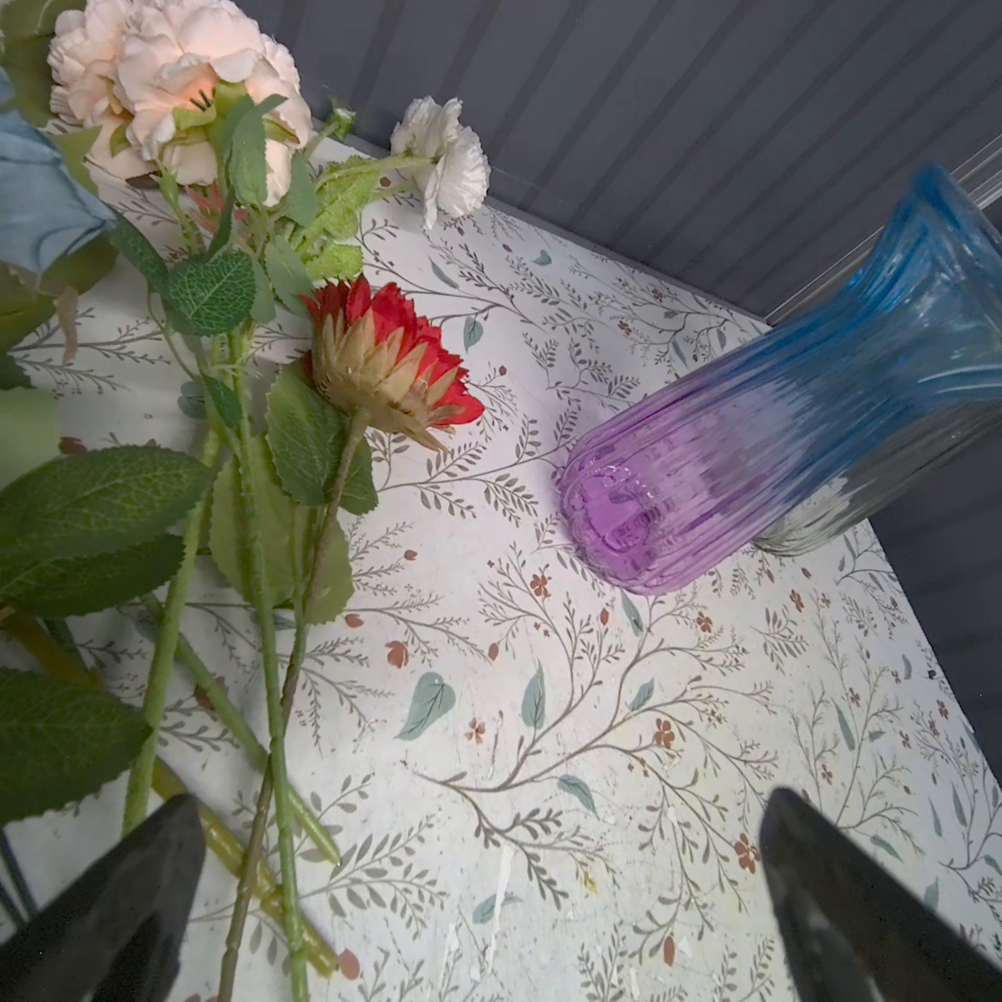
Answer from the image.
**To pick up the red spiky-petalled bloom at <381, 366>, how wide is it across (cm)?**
Approx. 5.8cm

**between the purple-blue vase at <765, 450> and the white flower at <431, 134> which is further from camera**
The white flower

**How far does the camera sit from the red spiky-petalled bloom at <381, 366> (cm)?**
Approx. 24.5cm

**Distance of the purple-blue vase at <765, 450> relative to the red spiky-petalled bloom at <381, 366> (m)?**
Approx. 0.178m

